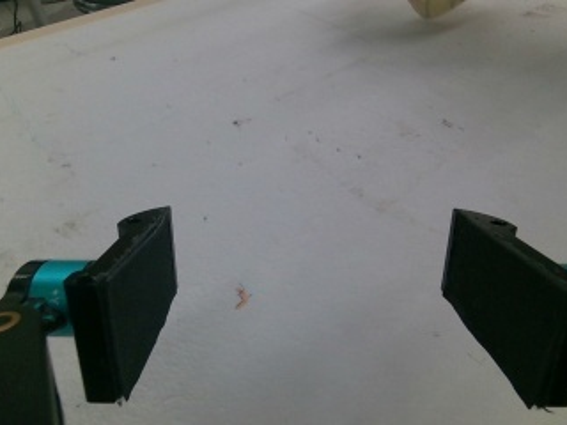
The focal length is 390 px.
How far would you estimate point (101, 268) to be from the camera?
0.071m

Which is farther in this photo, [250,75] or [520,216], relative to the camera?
[250,75]

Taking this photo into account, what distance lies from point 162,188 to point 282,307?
0.106 meters

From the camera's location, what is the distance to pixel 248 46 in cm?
35.1

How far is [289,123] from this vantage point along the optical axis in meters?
0.272

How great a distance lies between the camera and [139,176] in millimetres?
237

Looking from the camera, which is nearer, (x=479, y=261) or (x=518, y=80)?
(x=479, y=261)

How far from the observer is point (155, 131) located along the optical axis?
0.875 ft

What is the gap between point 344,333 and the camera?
16.9cm

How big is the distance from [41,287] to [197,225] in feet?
0.442

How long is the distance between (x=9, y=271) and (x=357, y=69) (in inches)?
11.11

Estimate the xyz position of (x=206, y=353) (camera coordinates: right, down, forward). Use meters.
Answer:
(-0.033, 0.060, 0.163)

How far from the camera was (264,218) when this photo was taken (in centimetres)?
21.3

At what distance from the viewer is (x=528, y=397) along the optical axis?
7.4cm

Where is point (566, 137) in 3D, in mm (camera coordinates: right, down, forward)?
(189, -51, 261)

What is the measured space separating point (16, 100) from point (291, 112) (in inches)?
8.54

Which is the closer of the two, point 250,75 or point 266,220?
point 266,220

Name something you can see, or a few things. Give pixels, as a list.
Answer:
- cloth (436, 6)
